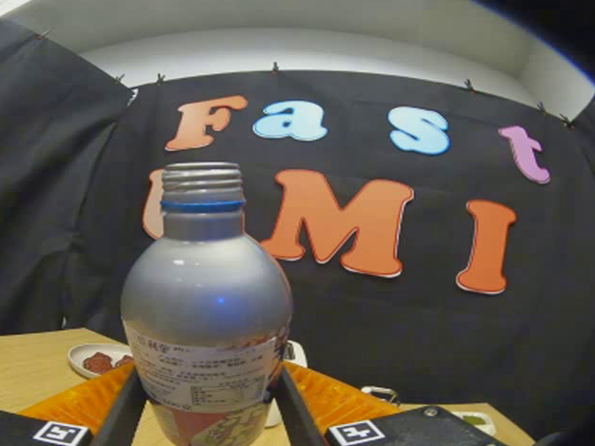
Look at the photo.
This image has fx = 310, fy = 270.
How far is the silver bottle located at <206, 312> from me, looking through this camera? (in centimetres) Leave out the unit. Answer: 8.6
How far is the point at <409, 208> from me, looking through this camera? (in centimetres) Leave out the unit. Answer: 79.9
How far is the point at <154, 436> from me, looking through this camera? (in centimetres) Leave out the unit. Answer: 31.5
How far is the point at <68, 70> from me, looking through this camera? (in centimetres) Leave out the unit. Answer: 77.2
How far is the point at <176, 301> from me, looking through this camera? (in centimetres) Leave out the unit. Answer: 8.5
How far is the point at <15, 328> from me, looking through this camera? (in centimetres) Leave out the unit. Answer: 61.7
